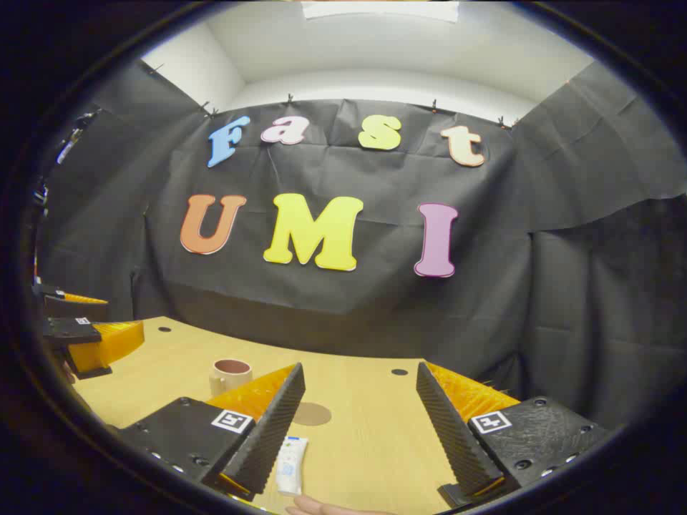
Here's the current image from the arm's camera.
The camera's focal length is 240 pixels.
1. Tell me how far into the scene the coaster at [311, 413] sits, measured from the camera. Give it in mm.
Depth: 370 mm.
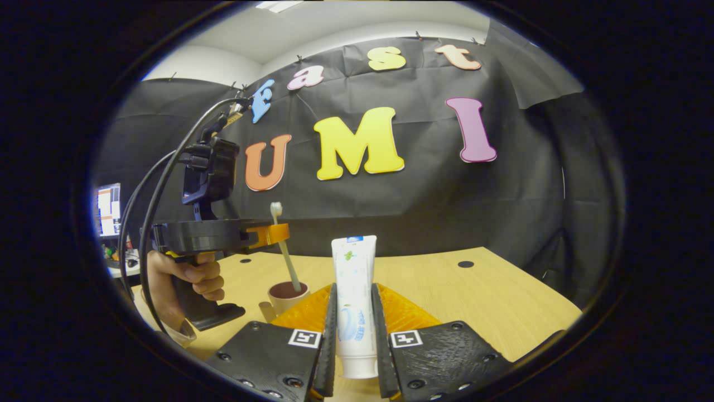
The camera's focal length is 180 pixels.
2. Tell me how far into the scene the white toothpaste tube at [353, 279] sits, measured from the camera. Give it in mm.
Depth: 129 mm.
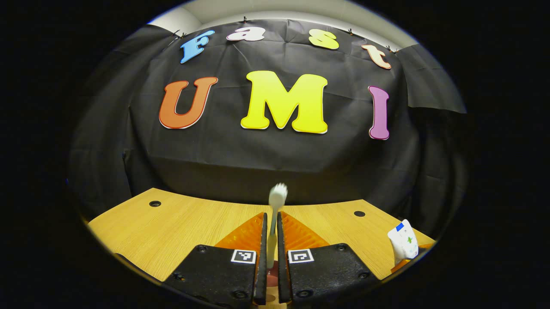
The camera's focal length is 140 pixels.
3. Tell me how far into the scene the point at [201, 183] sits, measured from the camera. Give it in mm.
Depth: 480 mm.
